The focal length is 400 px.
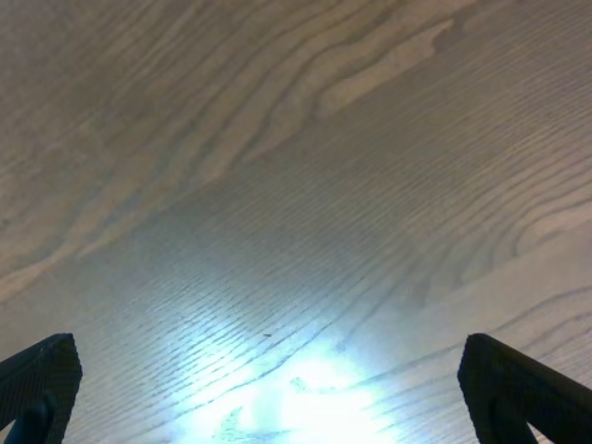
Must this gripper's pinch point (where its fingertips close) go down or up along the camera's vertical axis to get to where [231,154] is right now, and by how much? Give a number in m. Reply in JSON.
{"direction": "up", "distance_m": 0.087}

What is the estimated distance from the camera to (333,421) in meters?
0.36

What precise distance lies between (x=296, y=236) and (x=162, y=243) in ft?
0.36

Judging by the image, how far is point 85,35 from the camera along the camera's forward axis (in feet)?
0.93

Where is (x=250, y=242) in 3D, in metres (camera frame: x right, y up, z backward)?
(-0.037, -0.016, -0.323)

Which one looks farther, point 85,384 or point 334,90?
point 85,384

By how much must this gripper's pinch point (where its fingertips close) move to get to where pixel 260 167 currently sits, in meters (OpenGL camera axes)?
(-0.021, 0.077, -0.218)

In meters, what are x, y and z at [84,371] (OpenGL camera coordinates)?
(-0.181, -0.128, -0.328)

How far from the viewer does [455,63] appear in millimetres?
315

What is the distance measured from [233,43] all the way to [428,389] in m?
0.33

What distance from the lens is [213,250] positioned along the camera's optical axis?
1.053 ft

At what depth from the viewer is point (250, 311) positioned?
333 millimetres

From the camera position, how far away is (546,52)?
32.1cm

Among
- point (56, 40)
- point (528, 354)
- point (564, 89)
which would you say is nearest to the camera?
point (56, 40)

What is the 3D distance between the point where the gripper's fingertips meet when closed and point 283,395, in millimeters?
281

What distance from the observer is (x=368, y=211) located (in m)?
0.33

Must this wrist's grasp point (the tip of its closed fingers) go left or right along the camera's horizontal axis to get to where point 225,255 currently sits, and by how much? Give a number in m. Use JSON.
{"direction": "left", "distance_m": 0.051}

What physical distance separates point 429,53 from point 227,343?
0.927ft

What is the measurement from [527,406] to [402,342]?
290 millimetres

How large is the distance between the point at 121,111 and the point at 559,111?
0.34 meters

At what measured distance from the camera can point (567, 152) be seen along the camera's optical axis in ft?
1.11

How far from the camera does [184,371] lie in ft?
1.11

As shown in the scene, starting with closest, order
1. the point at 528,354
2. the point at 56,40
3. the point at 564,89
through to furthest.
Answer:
the point at 56,40
the point at 564,89
the point at 528,354

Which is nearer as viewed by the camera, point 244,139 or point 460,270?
point 244,139

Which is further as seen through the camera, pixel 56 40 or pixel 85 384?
pixel 85 384

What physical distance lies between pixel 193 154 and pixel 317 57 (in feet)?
0.40

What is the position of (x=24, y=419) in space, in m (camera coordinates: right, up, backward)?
(-0.056, -0.041, -0.078)
